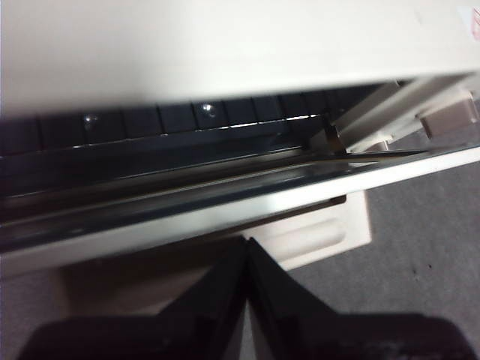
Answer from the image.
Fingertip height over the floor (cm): 18.7
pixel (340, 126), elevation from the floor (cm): 11.3
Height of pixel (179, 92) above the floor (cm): 21.2
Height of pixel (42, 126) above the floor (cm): 9.2
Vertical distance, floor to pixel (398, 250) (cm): 0.0
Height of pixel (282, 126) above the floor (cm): 8.5
